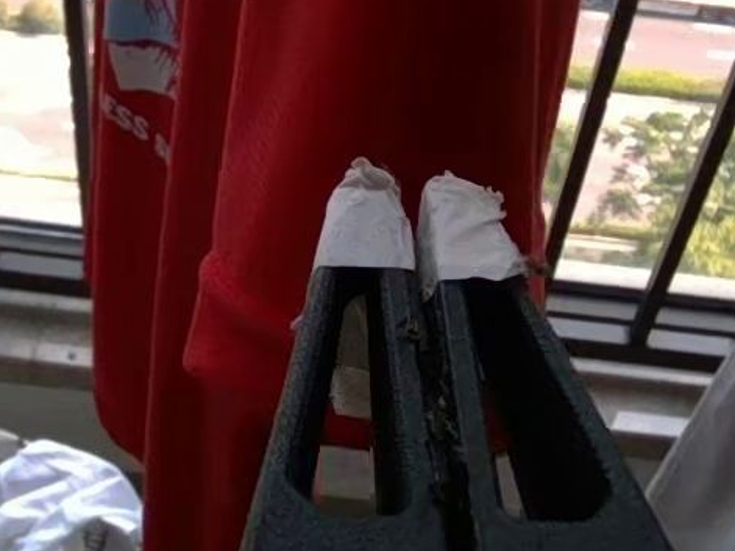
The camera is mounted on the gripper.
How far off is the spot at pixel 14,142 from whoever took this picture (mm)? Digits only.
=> 1138
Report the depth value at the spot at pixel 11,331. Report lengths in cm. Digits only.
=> 119.6
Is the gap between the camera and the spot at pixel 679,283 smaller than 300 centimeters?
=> yes
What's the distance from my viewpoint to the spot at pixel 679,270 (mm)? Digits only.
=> 1202
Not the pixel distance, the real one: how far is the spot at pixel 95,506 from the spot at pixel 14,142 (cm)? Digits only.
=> 44.5
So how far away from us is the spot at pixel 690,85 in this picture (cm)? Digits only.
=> 101.8
